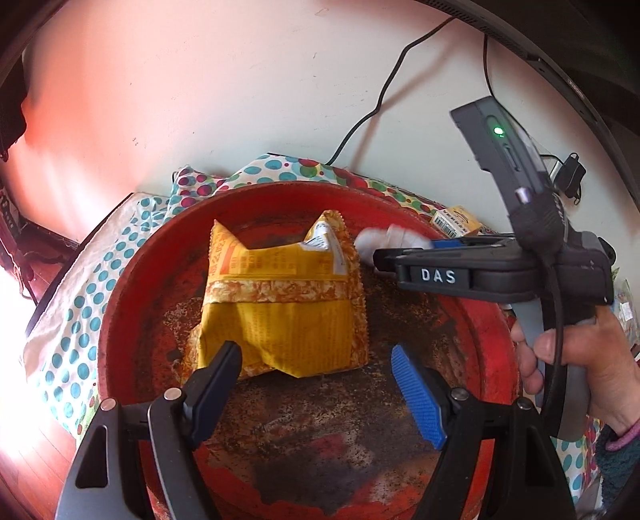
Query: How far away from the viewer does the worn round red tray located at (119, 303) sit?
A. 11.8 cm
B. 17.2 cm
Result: A
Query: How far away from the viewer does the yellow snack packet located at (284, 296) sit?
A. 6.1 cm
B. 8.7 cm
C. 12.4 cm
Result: C
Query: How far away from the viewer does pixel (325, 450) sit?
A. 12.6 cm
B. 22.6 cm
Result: A
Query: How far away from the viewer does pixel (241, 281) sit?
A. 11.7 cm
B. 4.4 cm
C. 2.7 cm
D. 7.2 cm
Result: A
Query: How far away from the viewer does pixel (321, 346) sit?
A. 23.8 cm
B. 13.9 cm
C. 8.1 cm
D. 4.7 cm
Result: B
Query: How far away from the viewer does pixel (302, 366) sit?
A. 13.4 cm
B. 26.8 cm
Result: A
